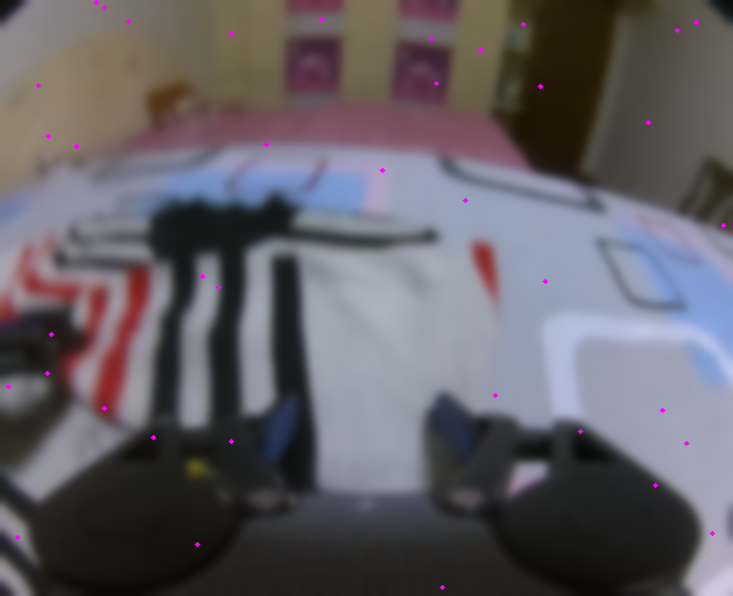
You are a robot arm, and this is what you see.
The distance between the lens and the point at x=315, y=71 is 186 centimetres.
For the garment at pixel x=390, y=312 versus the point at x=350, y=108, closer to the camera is the garment at pixel x=390, y=312.
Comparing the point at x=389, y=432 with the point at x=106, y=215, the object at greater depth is the point at x=106, y=215.
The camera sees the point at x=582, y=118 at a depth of 219 centimetres.
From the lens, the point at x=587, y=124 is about 222 centimetres away.
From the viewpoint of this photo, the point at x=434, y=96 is 196 centimetres away.
